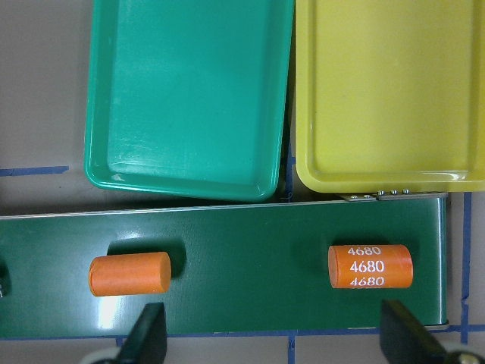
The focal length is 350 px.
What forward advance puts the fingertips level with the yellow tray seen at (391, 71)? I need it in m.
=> 0.317 m.
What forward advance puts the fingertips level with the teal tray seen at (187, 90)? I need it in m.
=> 0.325 m.
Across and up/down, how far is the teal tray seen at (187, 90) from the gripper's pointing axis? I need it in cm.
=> Left 8.8 cm, up 14.4 cm.
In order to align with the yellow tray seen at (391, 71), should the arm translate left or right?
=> Right.
